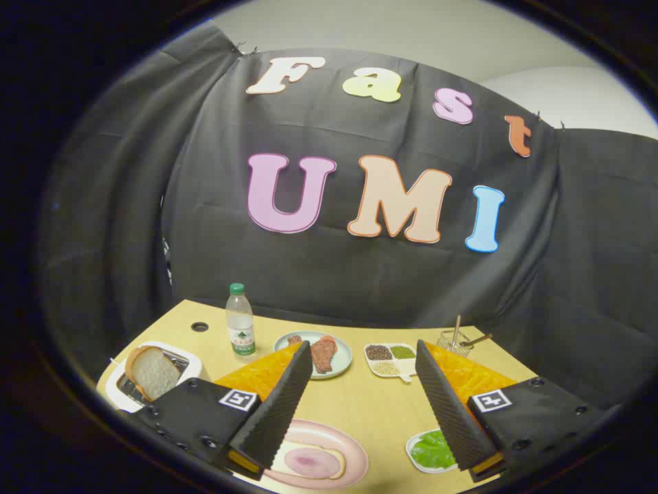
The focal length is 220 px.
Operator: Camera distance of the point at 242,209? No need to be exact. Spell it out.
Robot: Seventy-eight centimetres.
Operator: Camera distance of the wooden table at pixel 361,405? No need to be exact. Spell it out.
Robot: Thirty-seven centimetres.
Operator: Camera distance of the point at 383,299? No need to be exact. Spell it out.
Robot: Eighty-four centimetres.
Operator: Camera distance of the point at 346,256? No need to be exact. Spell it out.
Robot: Eighty-two centimetres.
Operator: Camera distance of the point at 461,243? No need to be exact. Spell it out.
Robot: Seventy-nine centimetres.
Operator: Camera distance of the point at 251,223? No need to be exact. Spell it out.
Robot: Eighty centimetres.
